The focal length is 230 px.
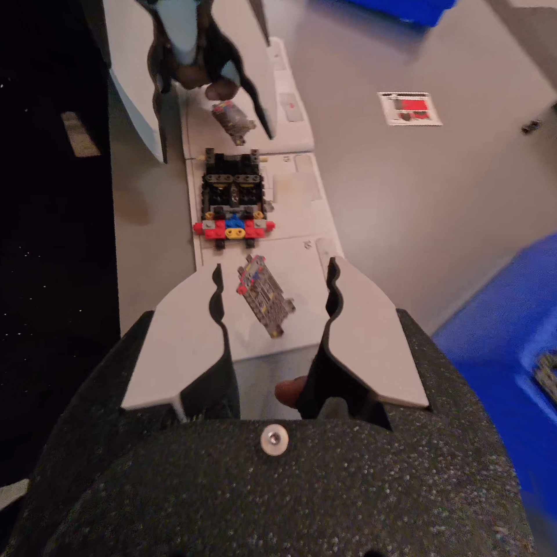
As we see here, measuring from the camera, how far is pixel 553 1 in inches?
15.48

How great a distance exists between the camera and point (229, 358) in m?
0.074

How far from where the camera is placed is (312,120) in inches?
10.20

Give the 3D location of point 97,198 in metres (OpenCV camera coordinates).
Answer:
(-0.164, -0.072, 0.212)

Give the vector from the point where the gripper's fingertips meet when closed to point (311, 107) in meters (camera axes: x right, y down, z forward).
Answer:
(0.039, -0.184, 0.121)

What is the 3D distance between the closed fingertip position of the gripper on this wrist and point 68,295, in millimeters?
178

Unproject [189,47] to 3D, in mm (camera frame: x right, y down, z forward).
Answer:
(-69, -180, 182)

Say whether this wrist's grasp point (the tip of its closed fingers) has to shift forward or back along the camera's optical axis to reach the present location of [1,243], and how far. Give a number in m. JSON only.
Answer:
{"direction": "forward", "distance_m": 0.038}

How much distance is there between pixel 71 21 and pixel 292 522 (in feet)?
1.495

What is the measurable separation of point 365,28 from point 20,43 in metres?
0.401

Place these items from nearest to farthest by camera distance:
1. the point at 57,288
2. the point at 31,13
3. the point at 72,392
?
the point at 57,288, the point at 72,392, the point at 31,13

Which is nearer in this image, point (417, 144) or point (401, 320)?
point (401, 320)

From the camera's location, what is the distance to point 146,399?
0.061 metres

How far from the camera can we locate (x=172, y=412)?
61mm

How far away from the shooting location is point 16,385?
0.182 m

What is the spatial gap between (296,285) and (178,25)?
0.212 meters

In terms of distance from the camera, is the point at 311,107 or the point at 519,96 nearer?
the point at 311,107

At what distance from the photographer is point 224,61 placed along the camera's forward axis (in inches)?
7.22

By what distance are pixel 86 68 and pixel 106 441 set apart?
390 mm

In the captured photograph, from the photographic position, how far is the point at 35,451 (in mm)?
214

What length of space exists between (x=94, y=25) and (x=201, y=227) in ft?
0.425

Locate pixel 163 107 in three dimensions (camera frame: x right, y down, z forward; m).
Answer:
(-0.119, -0.177, 0.242)

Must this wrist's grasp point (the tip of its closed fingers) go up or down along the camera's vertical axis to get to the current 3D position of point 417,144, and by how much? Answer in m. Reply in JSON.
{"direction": "up", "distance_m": 0.142}

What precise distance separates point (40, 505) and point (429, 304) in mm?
241

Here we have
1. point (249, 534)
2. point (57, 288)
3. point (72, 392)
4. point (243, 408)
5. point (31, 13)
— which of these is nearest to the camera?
point (249, 534)

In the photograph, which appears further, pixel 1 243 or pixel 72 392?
pixel 72 392

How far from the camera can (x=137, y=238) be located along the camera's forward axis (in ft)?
0.648
